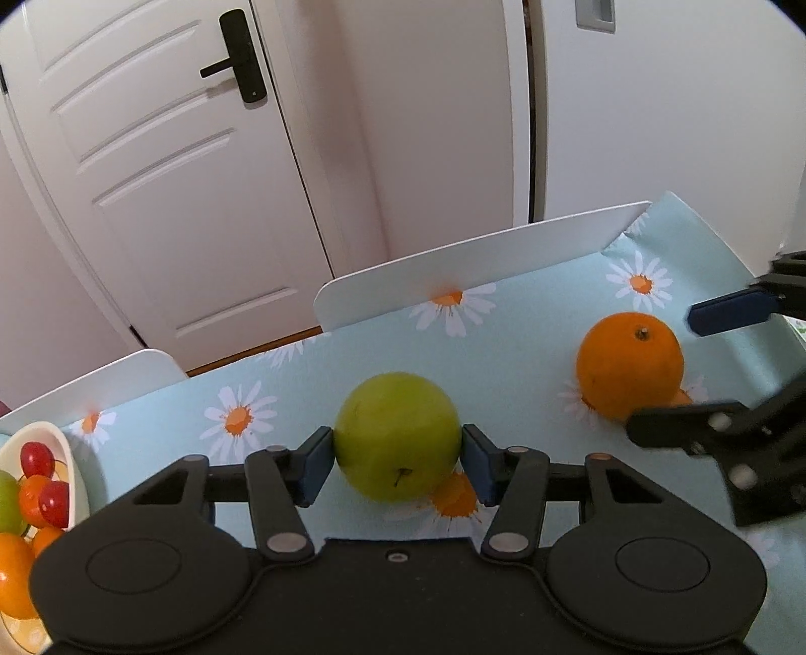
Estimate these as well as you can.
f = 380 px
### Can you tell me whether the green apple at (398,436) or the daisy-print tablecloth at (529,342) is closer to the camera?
The green apple.

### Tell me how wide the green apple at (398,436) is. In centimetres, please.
4.8 centimetres.

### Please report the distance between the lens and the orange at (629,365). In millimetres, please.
147 millimetres.

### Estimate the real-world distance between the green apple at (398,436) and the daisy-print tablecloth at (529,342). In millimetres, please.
119 millimetres.

